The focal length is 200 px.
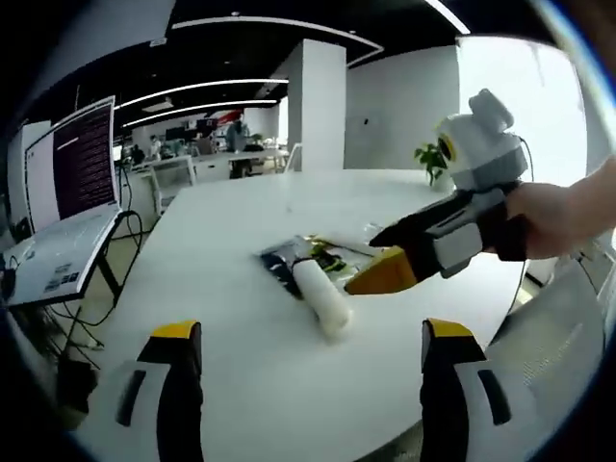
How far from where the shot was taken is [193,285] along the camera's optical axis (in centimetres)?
30.6

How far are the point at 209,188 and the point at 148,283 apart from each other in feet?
2.349

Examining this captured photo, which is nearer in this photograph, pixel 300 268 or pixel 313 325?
pixel 313 325

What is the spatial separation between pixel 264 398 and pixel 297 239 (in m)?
0.340

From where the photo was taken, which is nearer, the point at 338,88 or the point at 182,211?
the point at 182,211

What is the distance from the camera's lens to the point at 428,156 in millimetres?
941

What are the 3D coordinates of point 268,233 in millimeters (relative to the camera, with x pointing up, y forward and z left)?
(-7, 484, 107)

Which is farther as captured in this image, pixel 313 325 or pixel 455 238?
pixel 313 325

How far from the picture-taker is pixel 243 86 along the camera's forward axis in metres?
4.528

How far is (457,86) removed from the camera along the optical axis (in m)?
1.573

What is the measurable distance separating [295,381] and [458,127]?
282 mm

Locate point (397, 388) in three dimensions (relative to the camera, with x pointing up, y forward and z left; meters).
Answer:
(-0.175, 0.160, -0.095)

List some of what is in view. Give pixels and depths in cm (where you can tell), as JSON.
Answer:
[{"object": "laptop", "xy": [67, 212]}, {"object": "white table", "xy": [241, 289], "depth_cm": 31.0}, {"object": "small plant", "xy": [433, 159], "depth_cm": 91.3}]

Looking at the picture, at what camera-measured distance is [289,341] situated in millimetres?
227

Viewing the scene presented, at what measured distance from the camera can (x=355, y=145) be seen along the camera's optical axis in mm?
3624

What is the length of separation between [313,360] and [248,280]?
0.590ft

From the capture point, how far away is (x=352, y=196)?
756 millimetres

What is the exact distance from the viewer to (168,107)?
13.341 ft
